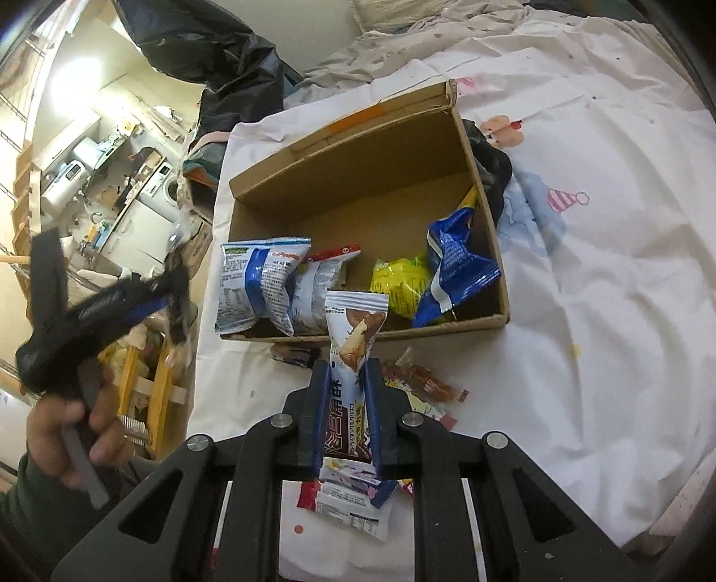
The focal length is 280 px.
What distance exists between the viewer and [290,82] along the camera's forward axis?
1034 mm

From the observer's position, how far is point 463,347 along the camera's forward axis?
228mm

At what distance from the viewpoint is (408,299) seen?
22.4 centimetres

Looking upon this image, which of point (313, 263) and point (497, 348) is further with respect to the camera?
point (313, 263)

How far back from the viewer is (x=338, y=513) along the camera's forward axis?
193 mm

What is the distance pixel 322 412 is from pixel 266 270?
206 millimetres

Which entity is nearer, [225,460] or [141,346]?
[225,460]

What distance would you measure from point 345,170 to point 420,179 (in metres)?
0.09

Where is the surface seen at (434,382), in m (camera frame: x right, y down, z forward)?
(0.077, 0.074, 0.224)

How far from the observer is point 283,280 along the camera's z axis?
269mm

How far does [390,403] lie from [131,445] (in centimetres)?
178.4

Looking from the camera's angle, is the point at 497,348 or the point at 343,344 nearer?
the point at 343,344

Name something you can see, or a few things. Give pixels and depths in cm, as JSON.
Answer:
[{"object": "chocolate wafer bar", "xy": [351, 358], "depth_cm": 11.7}]

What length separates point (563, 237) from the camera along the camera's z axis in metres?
0.21

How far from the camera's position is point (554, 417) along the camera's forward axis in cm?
15.4

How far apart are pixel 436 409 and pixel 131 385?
5.708 ft

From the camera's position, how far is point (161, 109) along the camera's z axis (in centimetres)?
207.9

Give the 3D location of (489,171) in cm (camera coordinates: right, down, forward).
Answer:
(16.9, -15.0, 27.1)
